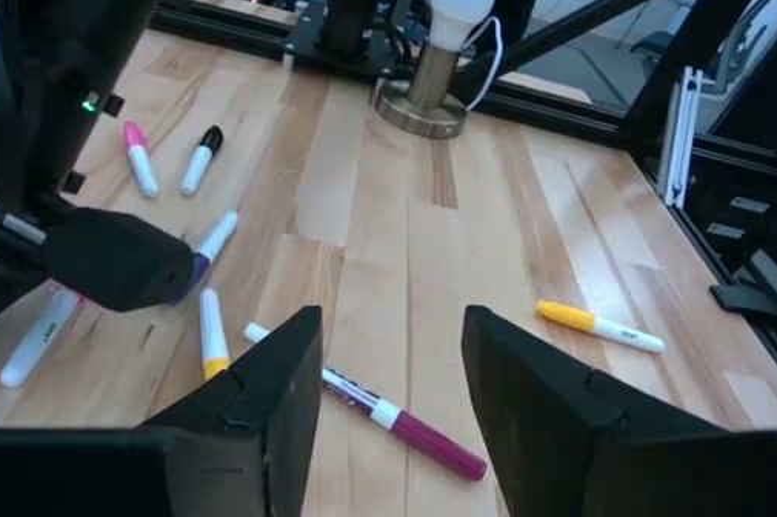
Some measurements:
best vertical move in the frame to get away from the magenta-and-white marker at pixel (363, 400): up
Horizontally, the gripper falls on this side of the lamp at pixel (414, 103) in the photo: left
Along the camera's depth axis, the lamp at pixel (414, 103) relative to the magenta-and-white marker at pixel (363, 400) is farther.
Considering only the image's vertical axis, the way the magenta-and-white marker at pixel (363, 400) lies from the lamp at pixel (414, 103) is down.
